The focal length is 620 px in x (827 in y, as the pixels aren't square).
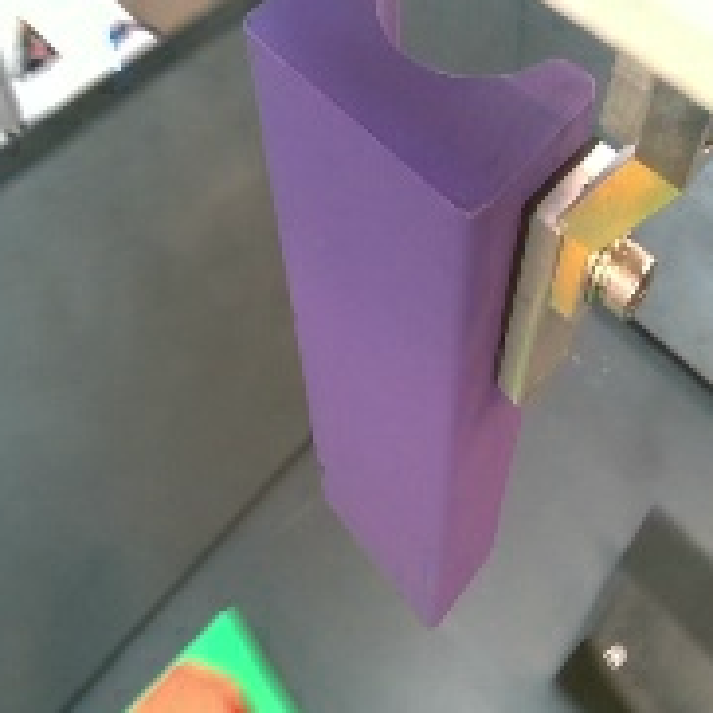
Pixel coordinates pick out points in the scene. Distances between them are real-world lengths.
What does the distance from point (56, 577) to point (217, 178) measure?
8.30 inches

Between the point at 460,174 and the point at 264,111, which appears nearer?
the point at 460,174

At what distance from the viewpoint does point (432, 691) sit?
38.1 cm

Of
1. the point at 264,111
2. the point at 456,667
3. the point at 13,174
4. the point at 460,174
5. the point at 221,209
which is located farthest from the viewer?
the point at 221,209

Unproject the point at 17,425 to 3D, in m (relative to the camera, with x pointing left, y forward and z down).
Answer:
(0.193, 0.356, 0.030)

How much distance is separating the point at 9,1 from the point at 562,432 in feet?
1.556

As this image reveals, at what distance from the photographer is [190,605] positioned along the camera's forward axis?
40.8cm

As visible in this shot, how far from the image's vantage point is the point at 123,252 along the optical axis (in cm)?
38.3

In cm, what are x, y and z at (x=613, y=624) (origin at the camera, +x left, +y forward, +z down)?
(-16.8, 39.0, 13.2)

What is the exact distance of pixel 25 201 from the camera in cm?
35.5

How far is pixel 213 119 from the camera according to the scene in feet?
1.340

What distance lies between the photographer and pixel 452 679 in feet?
1.259

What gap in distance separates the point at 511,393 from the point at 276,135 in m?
0.071

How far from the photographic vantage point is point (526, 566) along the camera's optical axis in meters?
0.416

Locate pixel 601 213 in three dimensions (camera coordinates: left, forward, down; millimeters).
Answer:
(-44, 108, -19)

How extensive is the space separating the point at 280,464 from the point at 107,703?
0.157 m

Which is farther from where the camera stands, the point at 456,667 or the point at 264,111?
the point at 456,667

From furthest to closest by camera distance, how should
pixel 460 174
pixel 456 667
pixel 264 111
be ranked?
pixel 456 667, pixel 264 111, pixel 460 174

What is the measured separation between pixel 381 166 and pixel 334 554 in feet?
1.097

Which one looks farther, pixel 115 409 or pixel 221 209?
pixel 221 209

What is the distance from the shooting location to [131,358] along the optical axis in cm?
38.7

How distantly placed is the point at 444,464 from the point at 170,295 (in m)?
0.283

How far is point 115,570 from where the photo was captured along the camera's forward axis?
0.387 metres
